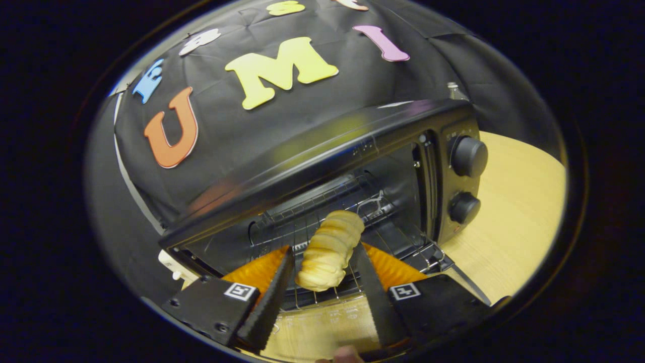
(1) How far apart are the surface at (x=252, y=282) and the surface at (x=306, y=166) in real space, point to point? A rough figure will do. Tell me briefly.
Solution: My estimate is 87 mm.
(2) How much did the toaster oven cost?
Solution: Can't tell from the photo.
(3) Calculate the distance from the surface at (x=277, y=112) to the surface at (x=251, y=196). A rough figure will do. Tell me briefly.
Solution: Somewhere around 464 mm.
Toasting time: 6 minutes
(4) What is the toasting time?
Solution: 6 minutes
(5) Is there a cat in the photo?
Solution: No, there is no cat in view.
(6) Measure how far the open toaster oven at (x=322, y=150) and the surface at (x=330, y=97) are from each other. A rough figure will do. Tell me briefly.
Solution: It's about 478 mm.
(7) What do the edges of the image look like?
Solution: Dark, with a rounded fisheye border.
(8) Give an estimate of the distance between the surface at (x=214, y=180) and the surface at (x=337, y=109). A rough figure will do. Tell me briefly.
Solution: My estimate is 482 mm.
